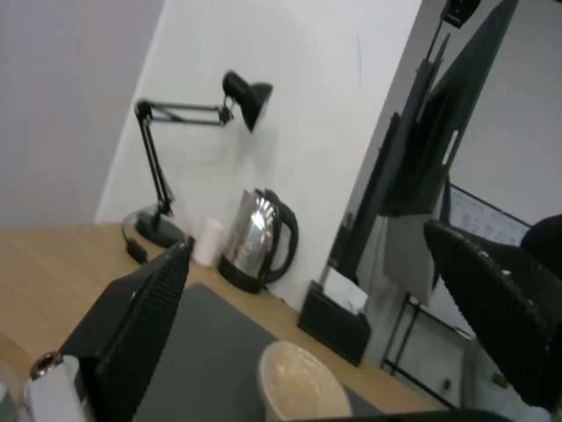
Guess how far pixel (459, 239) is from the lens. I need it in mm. 97 mm
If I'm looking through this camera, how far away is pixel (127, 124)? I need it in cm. 110.8 cm
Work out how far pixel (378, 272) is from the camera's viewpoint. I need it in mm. 3252 mm
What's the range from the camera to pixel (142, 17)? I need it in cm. 101.4 cm
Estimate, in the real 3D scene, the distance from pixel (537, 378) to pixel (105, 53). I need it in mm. 1186 mm
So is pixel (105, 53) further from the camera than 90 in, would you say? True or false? false
